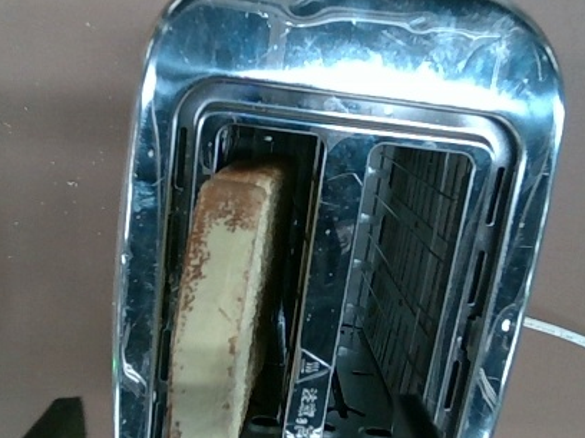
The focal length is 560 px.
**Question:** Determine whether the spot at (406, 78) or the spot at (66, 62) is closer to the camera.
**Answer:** The spot at (406, 78)

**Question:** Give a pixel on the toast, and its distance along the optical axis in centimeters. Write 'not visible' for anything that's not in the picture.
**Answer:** (221, 312), 15.8 cm

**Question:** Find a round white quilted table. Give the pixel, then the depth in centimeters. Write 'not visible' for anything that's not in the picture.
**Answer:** not visible

